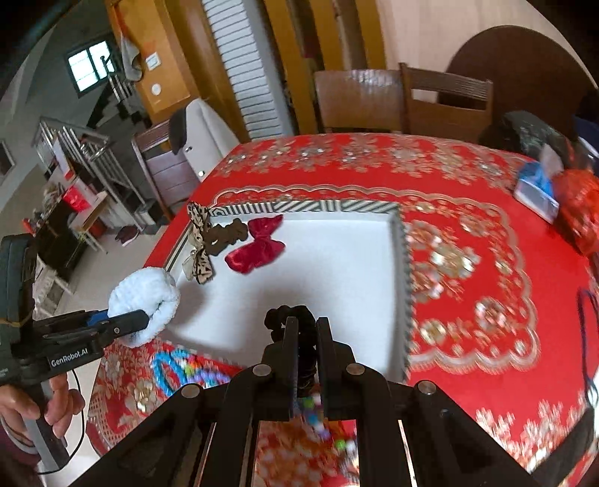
Checking: how far is the spot at (220, 366) from my camera right now? Answer in centimeters.
=> roughly 23.4 cm
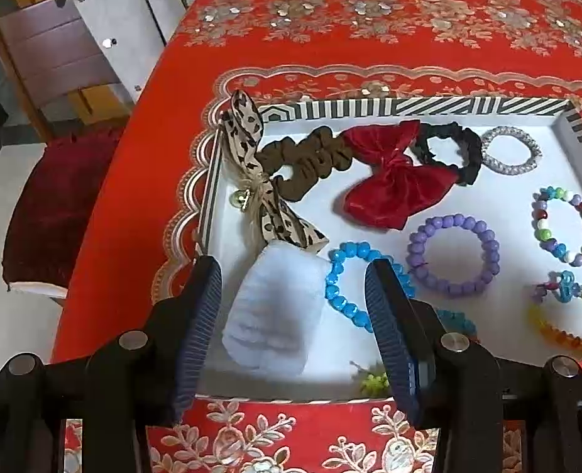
Checking: how far is the spot at (505, 146) from my camera right now? Answer in centimeters.
=> roughly 30.1 cm
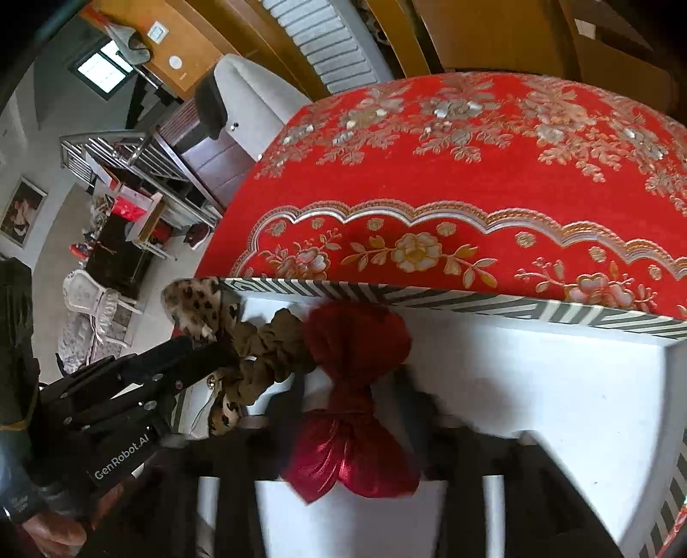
Checking: how far is the spot at (487, 277) from my camera right now? Answer in centimeters.
=> roughly 12.9 cm
